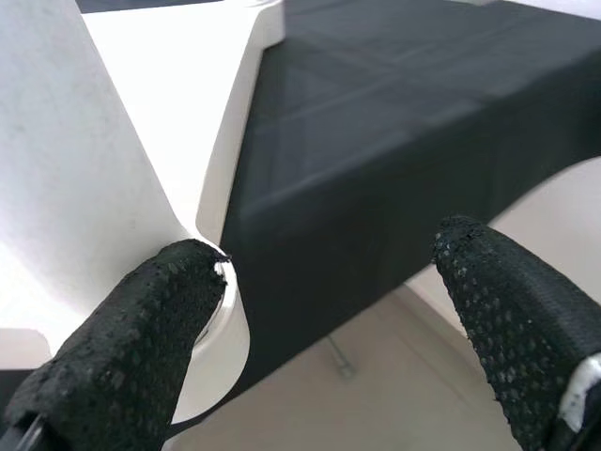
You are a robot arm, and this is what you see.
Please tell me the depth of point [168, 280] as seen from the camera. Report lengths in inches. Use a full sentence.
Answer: Seen from the camera, point [168, 280] lies at a depth of 2.9 in.
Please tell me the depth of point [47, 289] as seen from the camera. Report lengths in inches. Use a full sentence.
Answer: Seen from the camera, point [47, 289] lies at a depth of 3.1 in.
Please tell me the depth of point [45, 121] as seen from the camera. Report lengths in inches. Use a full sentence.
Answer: Seen from the camera, point [45, 121] lies at a depth of 2.4 in.
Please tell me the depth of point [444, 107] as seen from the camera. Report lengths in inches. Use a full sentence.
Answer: Seen from the camera, point [444, 107] lies at a depth of 11.0 in.
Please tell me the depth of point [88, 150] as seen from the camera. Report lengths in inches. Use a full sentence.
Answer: Seen from the camera, point [88, 150] lies at a depth of 2.7 in.
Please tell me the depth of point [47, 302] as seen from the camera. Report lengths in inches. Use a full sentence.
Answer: Seen from the camera, point [47, 302] lies at a depth of 3.2 in.
